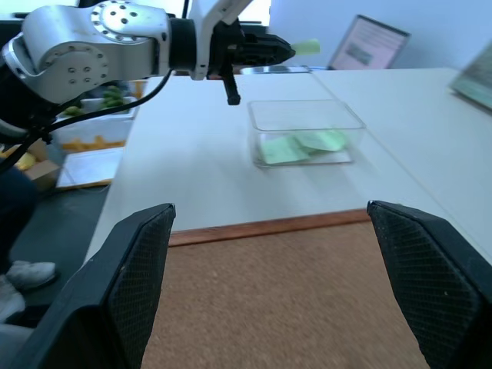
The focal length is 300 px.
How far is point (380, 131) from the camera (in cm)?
50.0
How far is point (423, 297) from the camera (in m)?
0.072
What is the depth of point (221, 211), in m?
0.331
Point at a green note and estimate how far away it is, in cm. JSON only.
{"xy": [279, 150], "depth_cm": 42.0}
